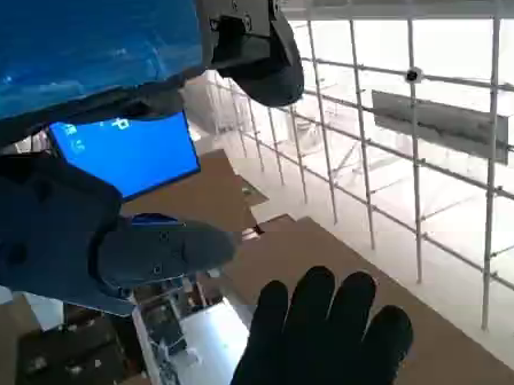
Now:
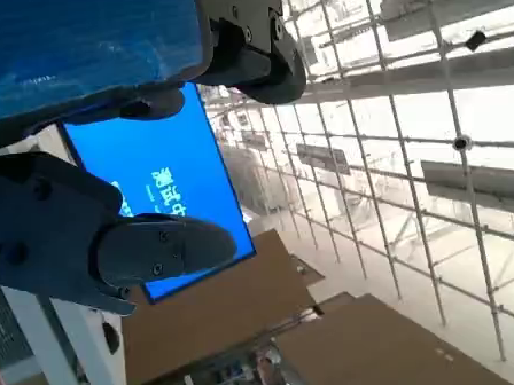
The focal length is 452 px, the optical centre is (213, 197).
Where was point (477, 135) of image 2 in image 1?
[429, 69]
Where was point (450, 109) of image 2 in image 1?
[407, 39]
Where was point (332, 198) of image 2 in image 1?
[282, 122]
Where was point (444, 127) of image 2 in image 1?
[398, 58]
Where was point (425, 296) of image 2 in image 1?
[359, 221]
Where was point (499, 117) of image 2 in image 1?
[452, 52]
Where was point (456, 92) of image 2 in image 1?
[415, 22]
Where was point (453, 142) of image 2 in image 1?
[405, 74]
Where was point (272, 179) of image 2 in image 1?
[224, 98]
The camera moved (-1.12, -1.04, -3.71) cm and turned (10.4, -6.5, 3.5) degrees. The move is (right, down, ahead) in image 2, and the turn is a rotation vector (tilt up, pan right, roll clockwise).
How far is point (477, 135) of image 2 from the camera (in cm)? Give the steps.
In image 1: (429, 69)
Lens distortion: small
Without the rotation = (429, 69) rotated by (-10.4, 6.5, -3.5) degrees = (480, 134)
Shift in x = 480 - 477 = 3 px, too small to triangulate
Depth ≈ 294.9 cm
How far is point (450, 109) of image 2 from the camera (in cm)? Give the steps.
In image 1: (407, 39)
Lens distortion: small
Without the rotation = (407, 39) rotated by (-10.4, 6.5, -3.5) degrees = (452, 108)
Shift in x = 452 - 450 = 2 px, too small to triangulate
Depth ≈ 310.1 cm
